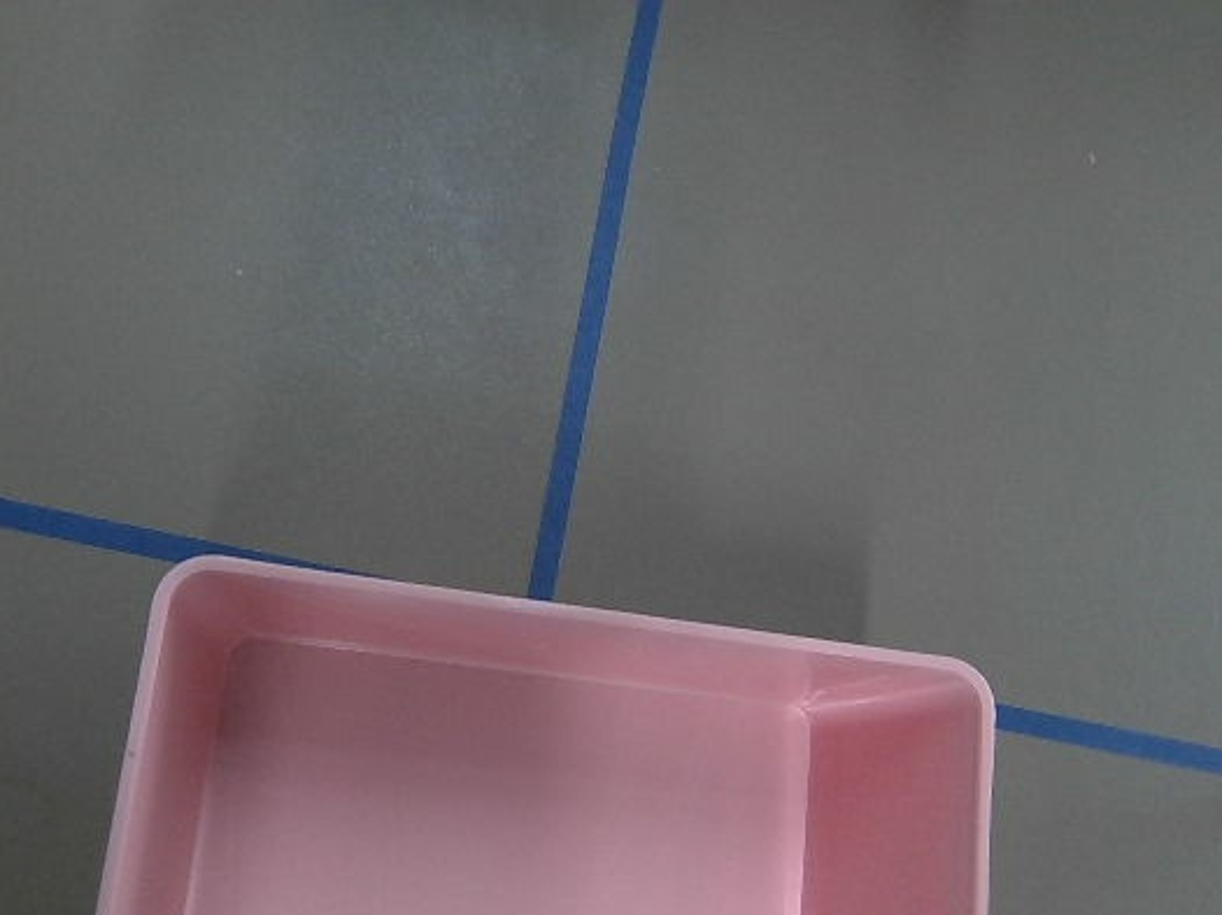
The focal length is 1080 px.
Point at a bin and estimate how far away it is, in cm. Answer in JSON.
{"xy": [899, 888], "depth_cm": 34.9}
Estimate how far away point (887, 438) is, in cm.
44.3
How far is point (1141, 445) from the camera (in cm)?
46.2
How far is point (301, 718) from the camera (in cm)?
38.6
